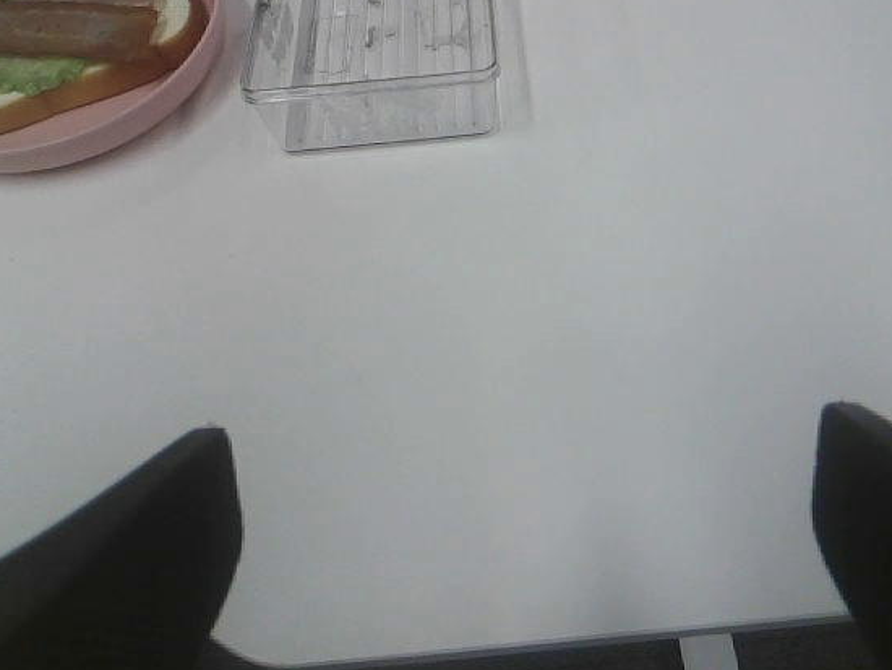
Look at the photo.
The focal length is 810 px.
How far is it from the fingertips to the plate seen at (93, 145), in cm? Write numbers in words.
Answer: forty centimetres
